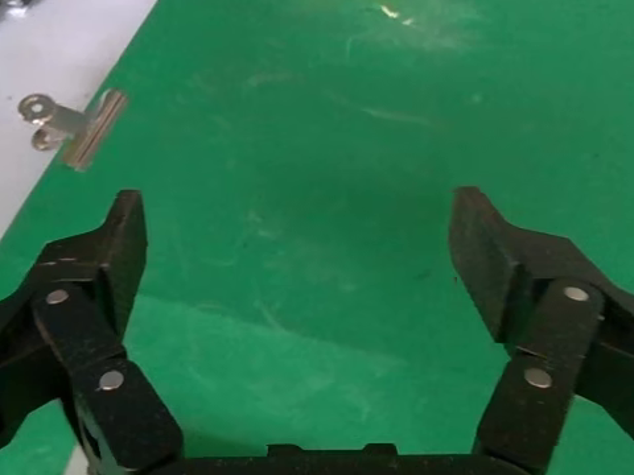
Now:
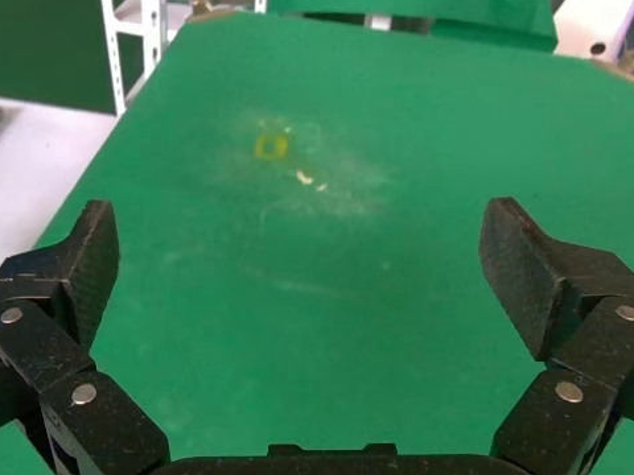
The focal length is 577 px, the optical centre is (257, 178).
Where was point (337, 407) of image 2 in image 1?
[429, 225]
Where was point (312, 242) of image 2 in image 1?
[399, 73]
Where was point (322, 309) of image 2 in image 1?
[412, 136]
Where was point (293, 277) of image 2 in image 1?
[381, 105]
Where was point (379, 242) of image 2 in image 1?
[470, 76]
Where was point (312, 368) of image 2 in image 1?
[403, 189]
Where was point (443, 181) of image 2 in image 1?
[537, 20]
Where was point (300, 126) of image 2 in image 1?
out of view
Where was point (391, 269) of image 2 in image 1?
[482, 103]
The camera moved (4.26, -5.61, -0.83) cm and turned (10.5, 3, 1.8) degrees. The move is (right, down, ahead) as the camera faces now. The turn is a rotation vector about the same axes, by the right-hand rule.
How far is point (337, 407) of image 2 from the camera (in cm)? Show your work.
Match in image 1: (429, 225)
Lens distortion: small
Without the rotation = (429, 225) rotated by (-10.5, -3, -1.8) degrees = (404, 328)
Parallax in y = 328 - 407 = -79 px
Pixels from centre = 328 - 178 = 150 px
Depth = (focal length * move down - pixels from centre * move ahead) / parallax = (577 * (-5.61) - 150 * (-0.83)) / (-79) = (-3236.97 - (-124.5)) / (-79) = -3112.47 / (-79) = 39.4 cm
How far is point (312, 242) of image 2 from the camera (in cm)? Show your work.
Match in image 1: (399, 73)
Lens distortion: small
Without the rotation = (399, 73) rotated by (-10.5, -3, -1.8) degrees = (364, 177)
Parallax in y = 177 - 242 = -65 px
Pixels from centre = 177 - 178 = -1 px
Depth = (focal length * move down - pixels from centre * move ahead) / parallax = (577 * (-5.61) - (-1) * (-0.83)) / (-65) = (-3236.97 - 0.83) / (-65) = -3237.8 / (-65) = 49.8 cm
